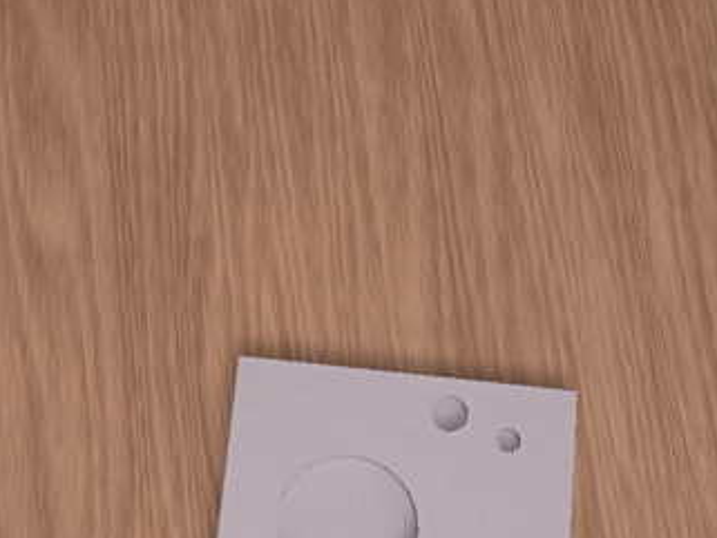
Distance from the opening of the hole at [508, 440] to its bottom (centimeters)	0.4
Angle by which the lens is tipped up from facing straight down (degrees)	19
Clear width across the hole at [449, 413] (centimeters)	1.2
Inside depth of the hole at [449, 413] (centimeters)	0.5
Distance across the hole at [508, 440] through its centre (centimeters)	0.8
